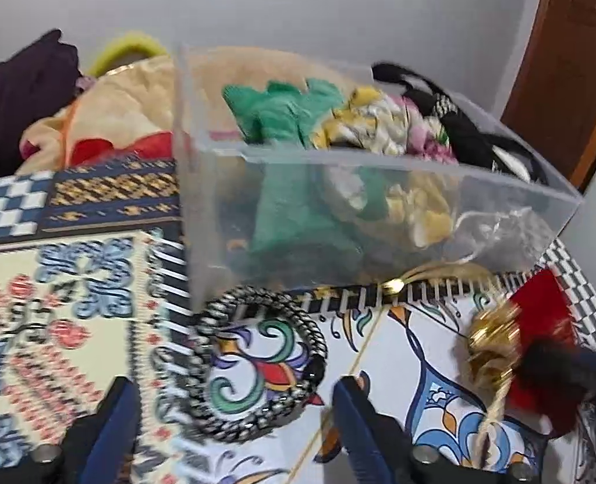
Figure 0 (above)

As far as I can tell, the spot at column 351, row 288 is 0.179 m from the camera.
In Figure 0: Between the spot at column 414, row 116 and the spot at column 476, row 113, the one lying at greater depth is the spot at column 476, row 113.
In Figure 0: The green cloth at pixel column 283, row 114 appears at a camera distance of 0.164 m.
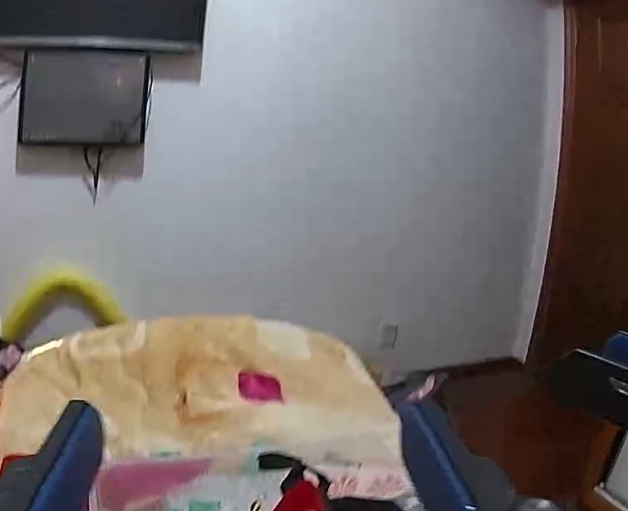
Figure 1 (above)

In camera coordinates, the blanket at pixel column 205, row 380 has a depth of 0.865 m.
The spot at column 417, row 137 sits 1.970 m from the camera.
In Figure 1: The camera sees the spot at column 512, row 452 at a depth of 1.736 m.
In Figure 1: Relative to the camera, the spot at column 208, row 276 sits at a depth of 1.721 m.
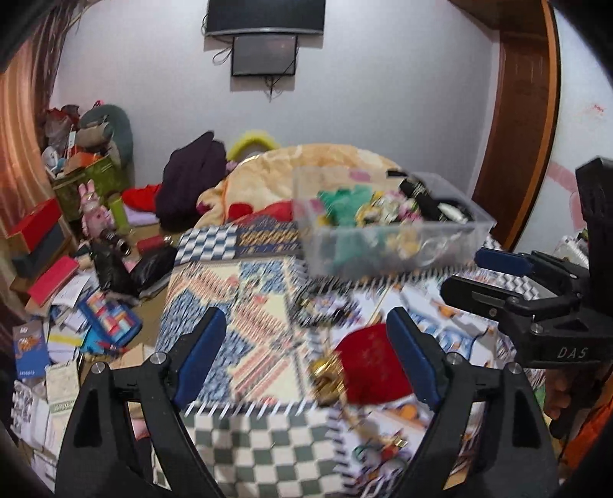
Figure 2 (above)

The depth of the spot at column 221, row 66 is 1.089 m.
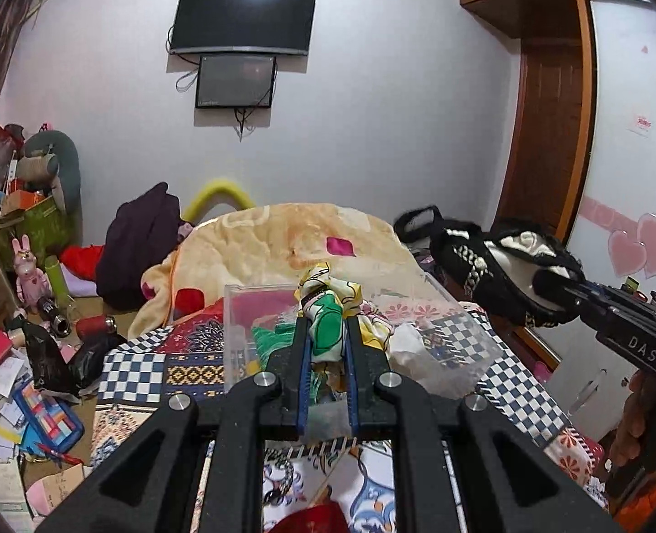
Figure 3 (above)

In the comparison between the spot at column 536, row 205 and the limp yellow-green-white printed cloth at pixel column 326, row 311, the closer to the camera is the limp yellow-green-white printed cloth at pixel column 326, row 311.
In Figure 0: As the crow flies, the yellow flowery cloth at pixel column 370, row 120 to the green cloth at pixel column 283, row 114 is 0.041 m.
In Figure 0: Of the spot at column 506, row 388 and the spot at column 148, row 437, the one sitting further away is the spot at column 506, row 388.
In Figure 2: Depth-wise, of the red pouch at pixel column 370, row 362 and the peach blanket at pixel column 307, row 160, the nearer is the red pouch.
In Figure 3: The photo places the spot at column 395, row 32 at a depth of 1.223 m.
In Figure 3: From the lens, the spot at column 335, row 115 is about 1.419 m away.
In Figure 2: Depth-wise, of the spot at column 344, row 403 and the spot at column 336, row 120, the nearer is the spot at column 344, row 403.
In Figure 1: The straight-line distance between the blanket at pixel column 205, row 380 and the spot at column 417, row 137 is 1.443 m.
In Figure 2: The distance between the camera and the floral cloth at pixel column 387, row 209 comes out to 0.254 m.
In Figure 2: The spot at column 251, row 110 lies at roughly 1.322 m from the camera.
